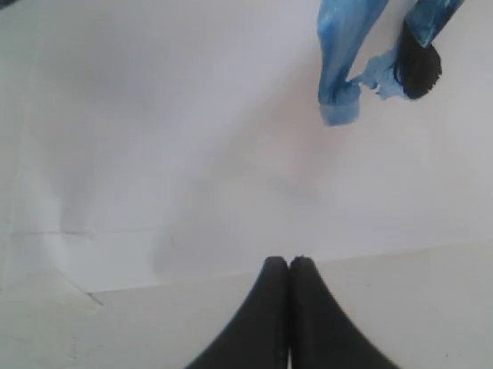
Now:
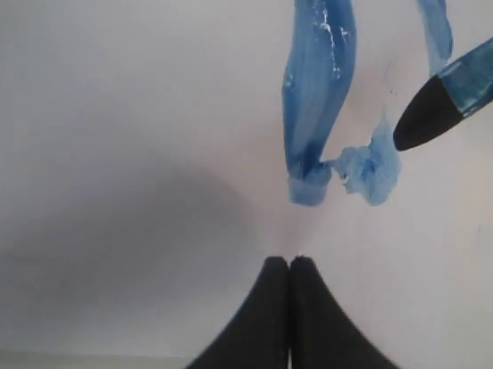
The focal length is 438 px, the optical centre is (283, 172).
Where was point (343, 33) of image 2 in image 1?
out of view
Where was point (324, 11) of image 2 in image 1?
out of view
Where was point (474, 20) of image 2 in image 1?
out of view
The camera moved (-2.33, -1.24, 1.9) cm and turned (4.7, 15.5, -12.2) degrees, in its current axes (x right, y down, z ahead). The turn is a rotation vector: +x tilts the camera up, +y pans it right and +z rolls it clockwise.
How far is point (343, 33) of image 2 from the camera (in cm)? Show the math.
In image 1: out of view, so can't triangulate
Depth ≈ 17.7 cm
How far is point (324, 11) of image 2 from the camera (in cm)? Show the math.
In image 1: out of view, so can't triangulate
Depth ≈ 17.2 cm
